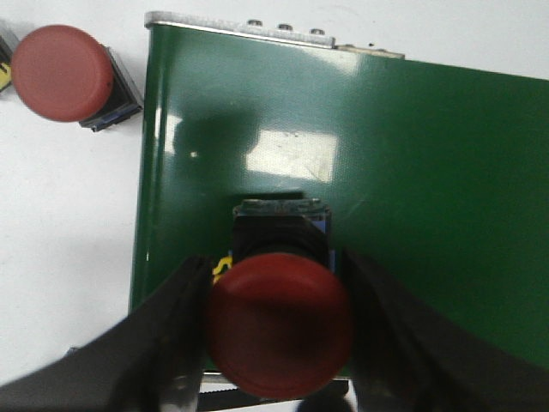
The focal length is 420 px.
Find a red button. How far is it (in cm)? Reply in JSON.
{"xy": [62, 69], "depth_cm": 16.8}
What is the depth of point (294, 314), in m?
0.10
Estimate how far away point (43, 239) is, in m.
0.25
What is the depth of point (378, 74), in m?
0.19
